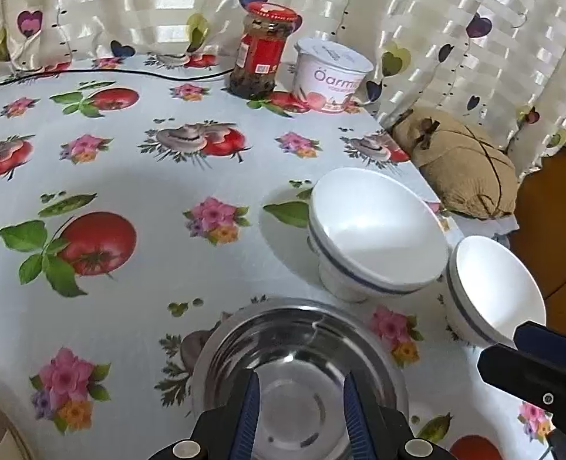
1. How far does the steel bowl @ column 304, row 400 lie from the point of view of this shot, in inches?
8.6
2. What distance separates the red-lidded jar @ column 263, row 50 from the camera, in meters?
0.432
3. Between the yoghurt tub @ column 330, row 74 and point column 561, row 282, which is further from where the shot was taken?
point column 561, row 282
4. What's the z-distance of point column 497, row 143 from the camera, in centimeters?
83.4
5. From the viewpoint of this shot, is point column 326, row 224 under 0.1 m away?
nope
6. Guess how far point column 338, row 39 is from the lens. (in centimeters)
58.5
